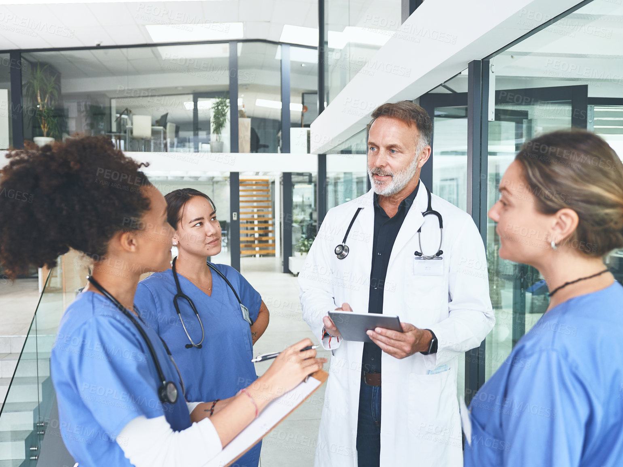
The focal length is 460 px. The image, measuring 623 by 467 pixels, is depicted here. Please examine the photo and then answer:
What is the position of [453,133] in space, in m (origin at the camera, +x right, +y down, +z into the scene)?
(0.97, -0.68, 3.14)

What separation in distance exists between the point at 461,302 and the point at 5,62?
11.7m

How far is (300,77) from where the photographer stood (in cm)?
1127

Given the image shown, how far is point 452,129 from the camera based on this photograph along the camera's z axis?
3.16 meters

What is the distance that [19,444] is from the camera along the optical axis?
12.4 feet

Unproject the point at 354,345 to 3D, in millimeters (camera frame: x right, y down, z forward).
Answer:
(174, 448, 1843)

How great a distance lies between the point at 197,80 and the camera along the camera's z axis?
10.7m

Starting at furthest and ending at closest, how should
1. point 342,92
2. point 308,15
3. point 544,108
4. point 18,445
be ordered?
point 308,15 > point 342,92 > point 18,445 > point 544,108

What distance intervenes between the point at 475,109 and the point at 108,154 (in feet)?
6.86

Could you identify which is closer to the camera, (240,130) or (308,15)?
(308,15)

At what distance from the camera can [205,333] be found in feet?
5.85

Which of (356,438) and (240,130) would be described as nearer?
(356,438)

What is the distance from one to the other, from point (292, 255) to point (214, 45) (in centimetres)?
525

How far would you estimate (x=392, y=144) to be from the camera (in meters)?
1.99

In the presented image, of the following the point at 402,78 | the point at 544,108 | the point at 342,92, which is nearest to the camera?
the point at 544,108

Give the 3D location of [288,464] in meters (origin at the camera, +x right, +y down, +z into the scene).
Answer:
(-0.15, 1.57, 3.14)

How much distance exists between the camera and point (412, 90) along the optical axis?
3.20 metres

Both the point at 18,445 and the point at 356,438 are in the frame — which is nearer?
the point at 356,438

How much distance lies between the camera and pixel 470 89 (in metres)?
2.58

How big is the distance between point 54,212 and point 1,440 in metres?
3.54

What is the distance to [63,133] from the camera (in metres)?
10.4

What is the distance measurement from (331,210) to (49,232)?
1.35 metres

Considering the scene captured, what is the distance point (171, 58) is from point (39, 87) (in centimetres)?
291
